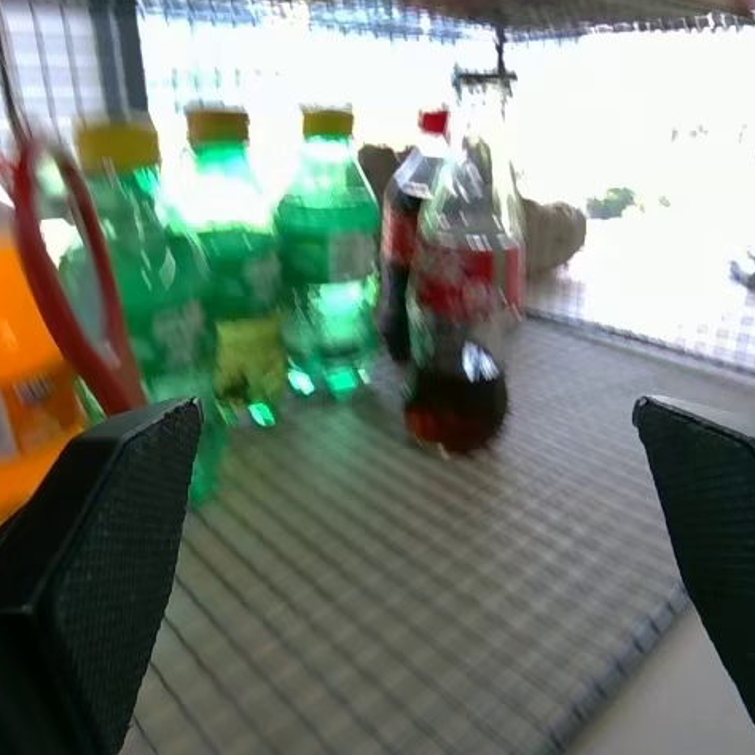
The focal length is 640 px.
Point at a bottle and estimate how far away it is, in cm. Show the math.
Location: (327, 212)
Edge pixels: (327, 110), (327, 389)
Size in the image = 389 − 110 = 279 px
True size ≈ 15.2 cm
Depth = focal length × true size ÷ size in the image = 640 × 15.2 ÷ 279 = 34.9 cm
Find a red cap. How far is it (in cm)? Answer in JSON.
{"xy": [434, 118], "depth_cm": 31.2}
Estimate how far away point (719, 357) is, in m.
0.435
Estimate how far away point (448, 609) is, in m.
0.229
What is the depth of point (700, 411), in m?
0.088
